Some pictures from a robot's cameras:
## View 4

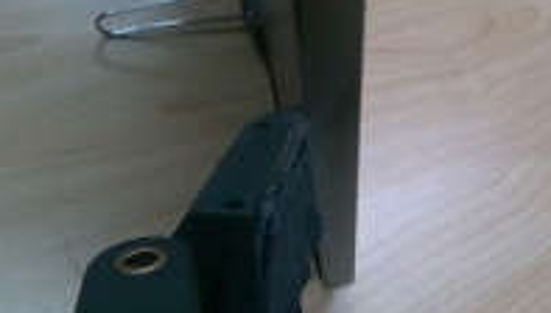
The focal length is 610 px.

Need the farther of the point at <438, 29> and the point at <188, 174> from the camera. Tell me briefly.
It would be the point at <438, 29>.
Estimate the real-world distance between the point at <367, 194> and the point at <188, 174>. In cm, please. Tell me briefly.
Roughly 8.1cm.
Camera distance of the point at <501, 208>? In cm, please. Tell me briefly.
Roughly 29.5cm from the viewpoint.
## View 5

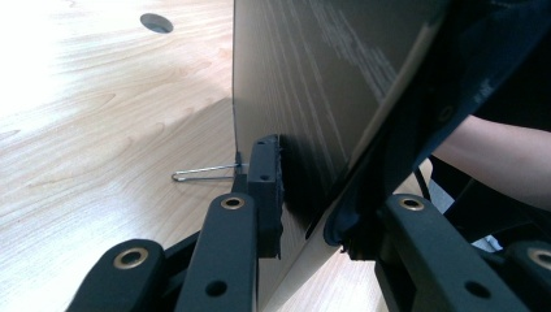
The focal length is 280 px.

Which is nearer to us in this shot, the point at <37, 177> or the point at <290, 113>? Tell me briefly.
The point at <290, 113> is closer to the camera.
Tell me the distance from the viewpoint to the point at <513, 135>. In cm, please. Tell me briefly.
I'd say 36.5cm.
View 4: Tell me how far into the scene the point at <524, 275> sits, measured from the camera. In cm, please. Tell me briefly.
Roughly 27.7cm from the viewpoint.
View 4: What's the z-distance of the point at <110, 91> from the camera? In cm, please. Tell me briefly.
28.5cm, roughly.
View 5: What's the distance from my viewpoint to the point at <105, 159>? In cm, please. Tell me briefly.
I'd estimate 28.1cm.
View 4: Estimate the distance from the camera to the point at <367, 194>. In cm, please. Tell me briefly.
About 28.4cm.
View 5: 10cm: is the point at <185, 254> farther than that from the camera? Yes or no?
no
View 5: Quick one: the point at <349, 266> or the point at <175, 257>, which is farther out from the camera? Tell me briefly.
The point at <349, 266> is the more distant one.
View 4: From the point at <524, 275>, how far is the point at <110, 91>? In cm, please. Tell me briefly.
My estimate is 20.9cm.
